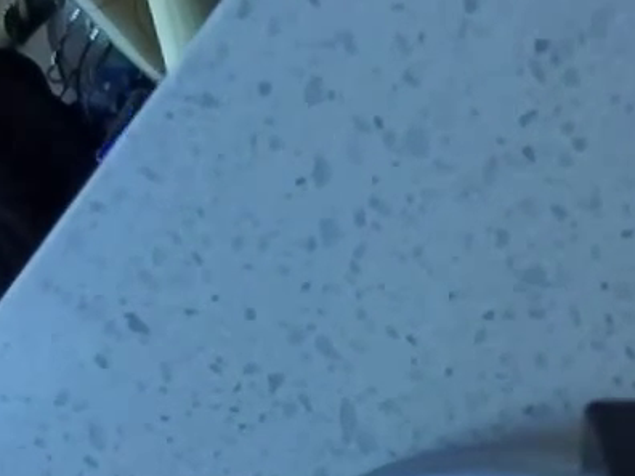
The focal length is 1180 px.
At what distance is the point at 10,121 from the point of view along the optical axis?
932mm

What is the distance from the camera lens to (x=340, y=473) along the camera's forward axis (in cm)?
23.8

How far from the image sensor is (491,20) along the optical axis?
8.42 inches

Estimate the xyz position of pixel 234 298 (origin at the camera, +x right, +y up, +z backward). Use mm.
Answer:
(-16, -12, -237)

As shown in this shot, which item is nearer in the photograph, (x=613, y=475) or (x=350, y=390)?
(x=613, y=475)

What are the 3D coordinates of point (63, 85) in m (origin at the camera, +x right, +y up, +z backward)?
(-0.199, 0.118, -0.973)

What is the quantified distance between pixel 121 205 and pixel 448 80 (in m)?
0.07

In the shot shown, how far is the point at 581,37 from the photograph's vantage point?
0.21 m

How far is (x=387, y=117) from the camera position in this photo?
222mm

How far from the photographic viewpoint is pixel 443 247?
0.22 m

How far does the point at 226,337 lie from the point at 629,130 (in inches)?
3.50

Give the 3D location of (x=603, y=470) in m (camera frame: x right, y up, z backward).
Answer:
(0.036, -0.029, -0.143)

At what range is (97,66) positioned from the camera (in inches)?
37.37

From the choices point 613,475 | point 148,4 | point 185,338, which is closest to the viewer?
point 613,475

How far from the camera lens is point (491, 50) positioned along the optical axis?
0.21m

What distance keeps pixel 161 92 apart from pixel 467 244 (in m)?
0.07

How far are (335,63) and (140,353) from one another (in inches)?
2.85

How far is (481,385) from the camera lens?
8.90 inches

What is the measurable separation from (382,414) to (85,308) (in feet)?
0.21

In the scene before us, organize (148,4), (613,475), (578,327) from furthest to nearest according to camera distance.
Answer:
(148,4), (578,327), (613,475)

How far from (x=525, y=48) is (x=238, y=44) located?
0.05 meters

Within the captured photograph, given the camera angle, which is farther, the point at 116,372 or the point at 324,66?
the point at 116,372
